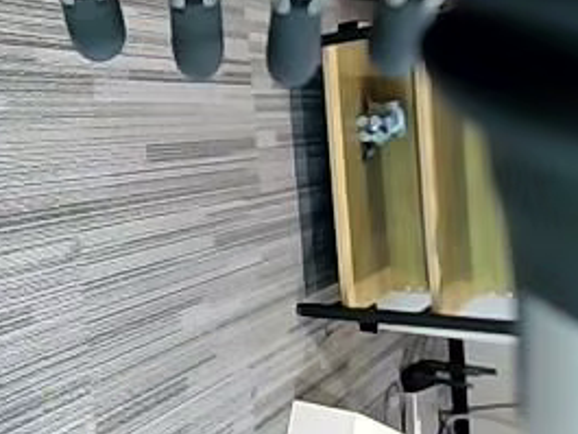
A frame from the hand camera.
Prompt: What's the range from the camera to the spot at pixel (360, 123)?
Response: 131.3 cm

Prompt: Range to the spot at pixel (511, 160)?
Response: 6.5 cm

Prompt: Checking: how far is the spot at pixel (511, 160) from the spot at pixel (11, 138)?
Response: 79.2 cm

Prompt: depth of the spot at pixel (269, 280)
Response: 122.2 cm

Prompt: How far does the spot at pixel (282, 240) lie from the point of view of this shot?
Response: 125.5 cm

